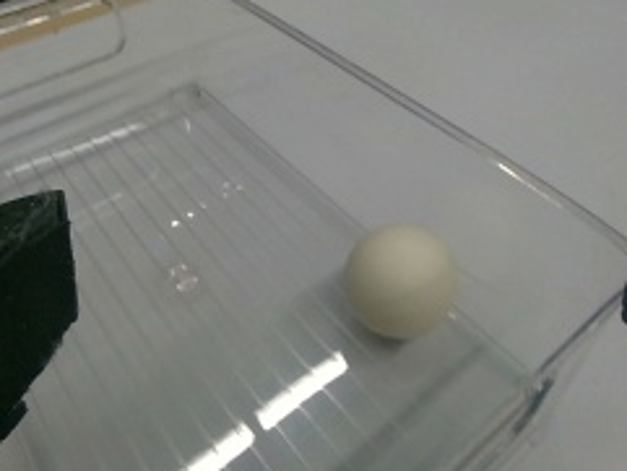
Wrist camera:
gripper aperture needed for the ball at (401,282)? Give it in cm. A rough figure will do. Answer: A grasp on the ball at (401,282) requires a jaw opening of about 4 centimeters.
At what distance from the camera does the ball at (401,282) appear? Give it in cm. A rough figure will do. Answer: Along the camera's viewing axis, the ball at (401,282) is 19 centimeters out.
